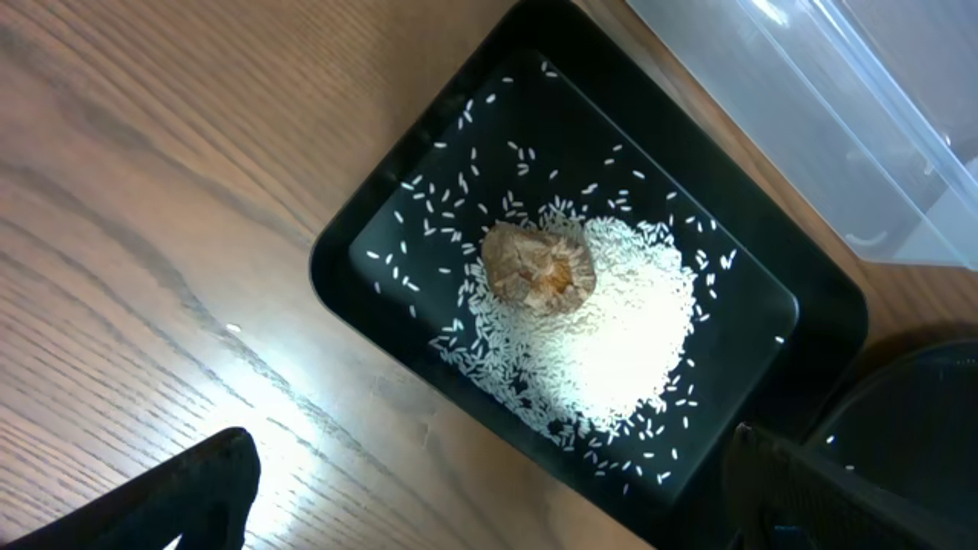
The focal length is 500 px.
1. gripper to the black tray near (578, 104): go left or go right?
Right.
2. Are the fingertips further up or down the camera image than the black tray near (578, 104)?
Down.
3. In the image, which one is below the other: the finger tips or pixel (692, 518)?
Pixel (692, 518).
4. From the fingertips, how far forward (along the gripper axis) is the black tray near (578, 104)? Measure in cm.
Approx. 22.7 centimetres.
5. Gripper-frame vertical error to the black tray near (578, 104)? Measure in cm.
Up: 3.5 centimetres.
